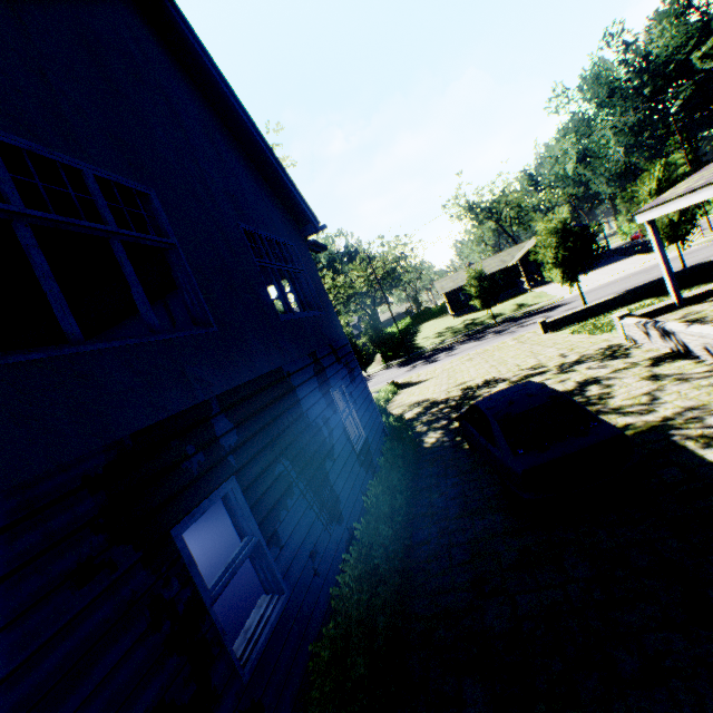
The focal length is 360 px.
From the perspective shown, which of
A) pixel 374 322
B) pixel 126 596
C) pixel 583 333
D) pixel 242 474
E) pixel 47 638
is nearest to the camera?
pixel 47 638

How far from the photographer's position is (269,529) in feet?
14.4

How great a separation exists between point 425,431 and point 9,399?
10938 mm

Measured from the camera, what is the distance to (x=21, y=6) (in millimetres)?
3889

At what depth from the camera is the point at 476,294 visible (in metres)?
34.5

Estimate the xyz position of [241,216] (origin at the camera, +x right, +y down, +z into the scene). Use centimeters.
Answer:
(-230, -279, 711)

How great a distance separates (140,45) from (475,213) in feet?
253

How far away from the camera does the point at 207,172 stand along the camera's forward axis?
650 centimetres

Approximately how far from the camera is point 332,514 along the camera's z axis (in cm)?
592

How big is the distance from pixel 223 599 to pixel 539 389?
279 inches

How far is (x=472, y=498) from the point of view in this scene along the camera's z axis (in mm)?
7227

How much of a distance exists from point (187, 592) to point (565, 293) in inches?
1645

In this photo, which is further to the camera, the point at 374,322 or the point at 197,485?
the point at 374,322

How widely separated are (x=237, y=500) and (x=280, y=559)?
38.5 inches

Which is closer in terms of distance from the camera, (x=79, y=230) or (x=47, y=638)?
(x=47, y=638)

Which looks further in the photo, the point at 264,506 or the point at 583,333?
the point at 583,333

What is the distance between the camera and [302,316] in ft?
26.6

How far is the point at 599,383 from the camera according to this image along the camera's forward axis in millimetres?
9969

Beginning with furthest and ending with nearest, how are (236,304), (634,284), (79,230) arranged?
(634,284) > (236,304) > (79,230)

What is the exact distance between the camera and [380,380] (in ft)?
107

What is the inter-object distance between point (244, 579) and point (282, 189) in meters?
9.22

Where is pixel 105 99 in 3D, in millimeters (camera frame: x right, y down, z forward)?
(-3237, -3309, 4594)

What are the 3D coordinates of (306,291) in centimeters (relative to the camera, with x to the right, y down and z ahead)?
(-135, -178, 973)
